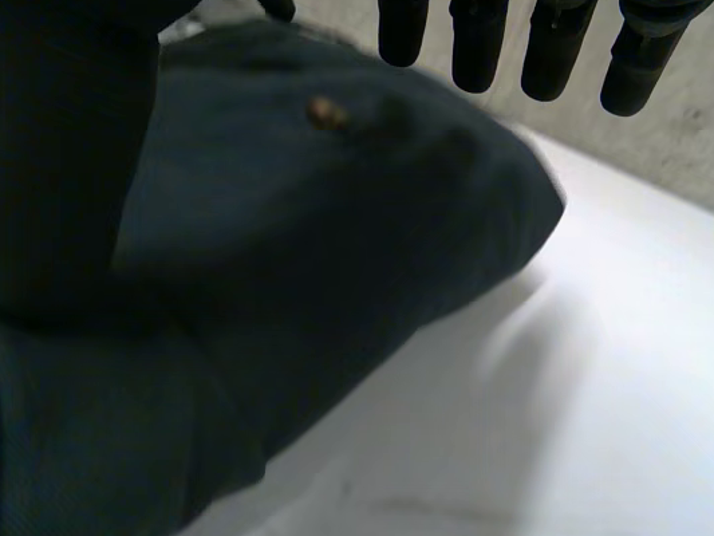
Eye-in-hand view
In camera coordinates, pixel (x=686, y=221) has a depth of 45.1 centimeters.
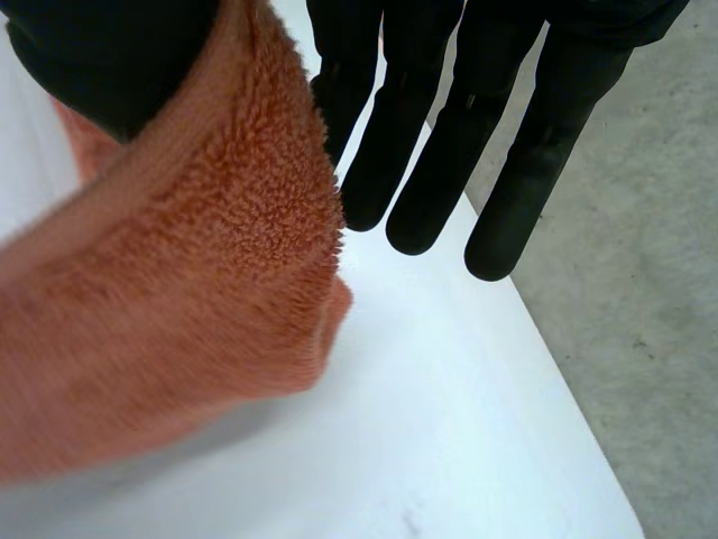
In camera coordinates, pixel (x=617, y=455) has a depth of 57.5 centimeters.
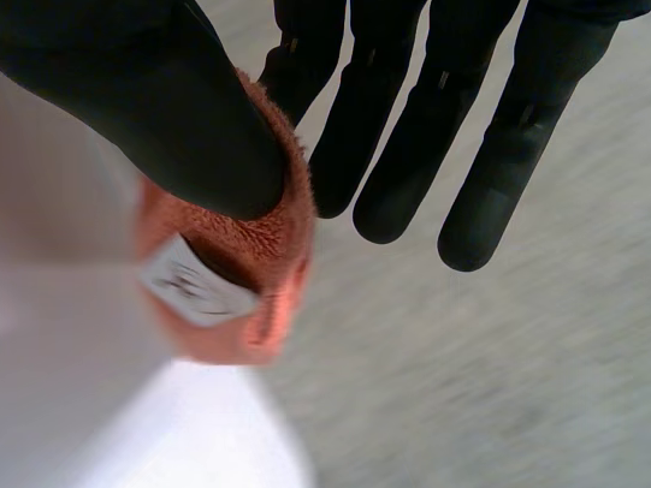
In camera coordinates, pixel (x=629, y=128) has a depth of 52.0 centimeters.
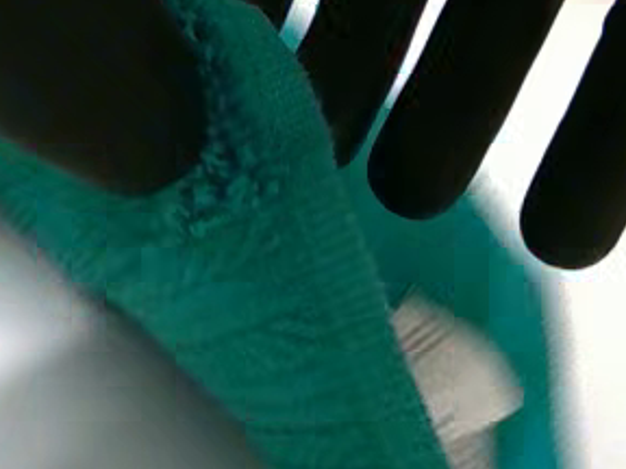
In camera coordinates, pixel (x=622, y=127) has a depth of 12.2 centimeters.
